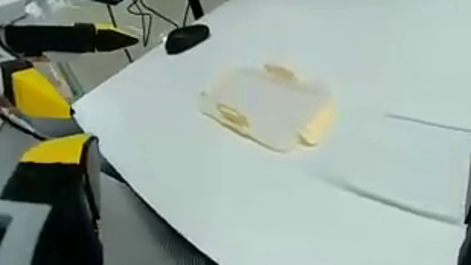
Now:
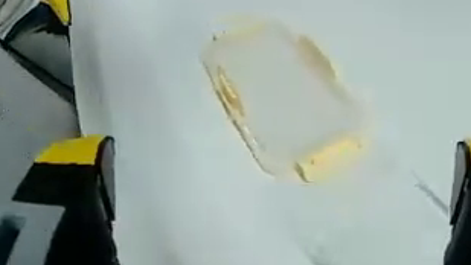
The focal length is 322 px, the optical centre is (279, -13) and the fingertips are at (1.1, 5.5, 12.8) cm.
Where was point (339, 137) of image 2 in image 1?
[320, 109]
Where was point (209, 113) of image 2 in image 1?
[222, 138]
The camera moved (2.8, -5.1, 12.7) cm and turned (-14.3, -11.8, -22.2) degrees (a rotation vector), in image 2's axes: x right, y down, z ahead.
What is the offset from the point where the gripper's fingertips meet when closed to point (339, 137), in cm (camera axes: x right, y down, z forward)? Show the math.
Match in image 1: (320, 109)
Lens distortion: large, but it has little effect on this depth
With the camera's turn undone = (320, 109) rotated by (14.3, 11.8, 22.2) degrees = (350, 46)
Shift in y = 46 - 137 = -91 px
Pixels from centre = 46 - (-13) = 59 px
Depth = (focal length * move down - pixels from centre * move ahead) / shift = (322 * (-5.1) - 59 * 12.7) / (-91) = (-1642.2 - 749.3) / (-91) = -2391.5 / (-91) = 26.3 cm
Right of the camera ~ 5.4 cm
Down from the camera ~ 13.5 cm
Offset = (right, down, depth) - fingertips = (5.4, 13.5, 26.3) - (1.1, 5.5, 12.8) = (4.3, 8.0, 13.5) cm
Between the fingers? no
